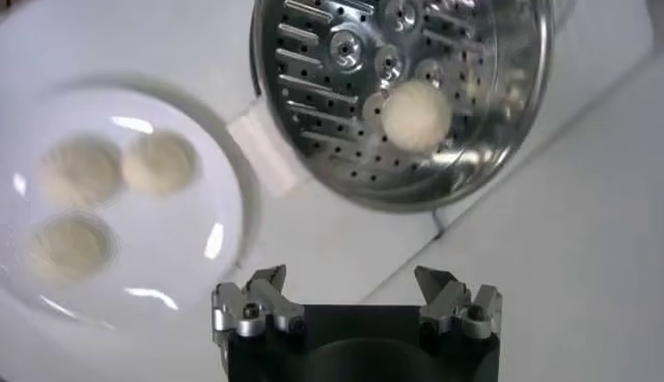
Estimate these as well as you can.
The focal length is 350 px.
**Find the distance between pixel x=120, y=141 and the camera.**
Pixel x=120, y=141 sits about 43.8 cm away.

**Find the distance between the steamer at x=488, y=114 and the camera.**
The steamer at x=488, y=114 sits about 38.7 cm away.

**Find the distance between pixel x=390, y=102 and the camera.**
Pixel x=390, y=102 sits about 36.9 cm away.

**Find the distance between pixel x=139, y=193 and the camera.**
Pixel x=139, y=193 sits about 45.9 cm away.

